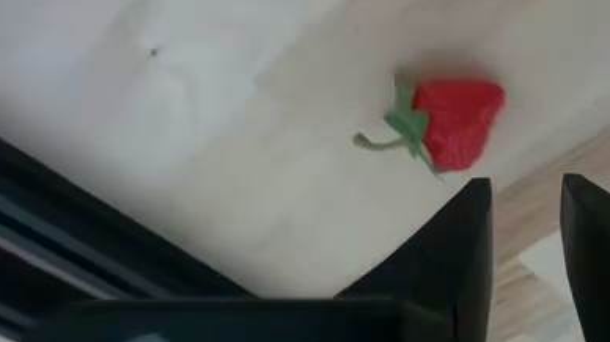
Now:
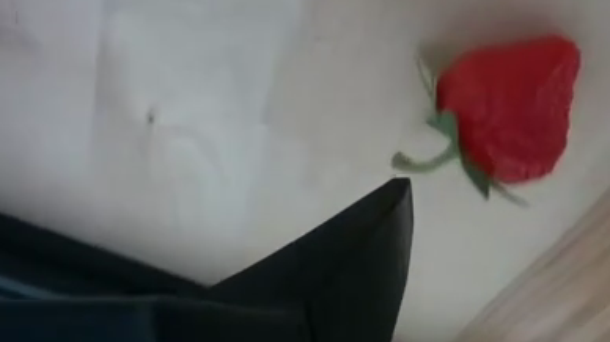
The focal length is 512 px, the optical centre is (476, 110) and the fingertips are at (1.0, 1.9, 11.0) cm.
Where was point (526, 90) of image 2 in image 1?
[474, 111]
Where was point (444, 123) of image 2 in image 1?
[414, 119]
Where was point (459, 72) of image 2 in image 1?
[433, 90]
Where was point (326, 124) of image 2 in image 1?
[306, 100]
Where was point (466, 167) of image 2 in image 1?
[414, 153]
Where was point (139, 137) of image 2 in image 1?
[133, 64]
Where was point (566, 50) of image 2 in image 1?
[499, 94]
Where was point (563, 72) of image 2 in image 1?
[494, 107]
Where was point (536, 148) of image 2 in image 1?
[467, 150]
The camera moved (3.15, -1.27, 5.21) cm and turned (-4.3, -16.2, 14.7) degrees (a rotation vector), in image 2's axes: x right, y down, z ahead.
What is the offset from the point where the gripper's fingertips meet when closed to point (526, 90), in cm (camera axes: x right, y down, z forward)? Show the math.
In image 1: (474, 111)
Lens distortion: small
With the camera's turn undone = (474, 111) rotated by (4.3, 16.2, -14.7) degrees = (616, 53)
Parallax in x = 616 − 526 = 90 px
Pixels from centre = 616 − 476 = 140 px
Depth = (focal length × move right − pixels from centre × move ahead) ÷ parallax = (512 × 3.15 − 140 × 5.21) ÷ 90 = (1612.8 − 729.4) ÷ 90 = 883.4 ÷ 90 = 9.8 cm
Right of the camera = (x − centre x) × depth ÷ focal length = (526 − 476) × 9.8 ÷ 512 = 1.0 cm
Down from the camera = (y − centre y) × depth ÷ focal length = (90 − 110) × 9.8 ÷ 512 = -0.4 cm
Offset = (right, down, depth) − fingertips = (1.0, -0.4, 9.8) − (1.0, 1.9, 11.0) = (0.0, -2.3, -1.2) cm
Between the fingers? no
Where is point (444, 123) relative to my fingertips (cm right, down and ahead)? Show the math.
In image 1: (414, 119)
Lens distortion: small
With the camera's turn undone = (414, 119) rotated by (4.3, 16.2, -14.7) degrees = (558, 78)
Parallax in x = 558 − 444 = 114 px
Pixels from centre = 558 − 476 = 82 px
Depth = (focal length × move right − pixels from centre × move ahead) ÷ parallax = (512 × 3.15 − 82 × 5.21) ÷ 114 = (1612.8 − 427.22) ÷ 114 = 1185.58 ÷ 114 = 10.4 cm
Right of the camera = (x − centre x) × depth ÷ focal length = (444 − 476) × 10.4 ÷ 512 = -0.7 cm
Down from the camera = (y − centre y) × depth ÷ focal length = (123 − 110) × 10.4 ÷ 512 = 0.3 cm
Offset = (right, down, depth) − fingertips = (-0.7, 0.3, 10.4) − (1.0, 1.9, 11.0) = (-1.7, -1.6, -0.6) cm
Between the fingers? maybe
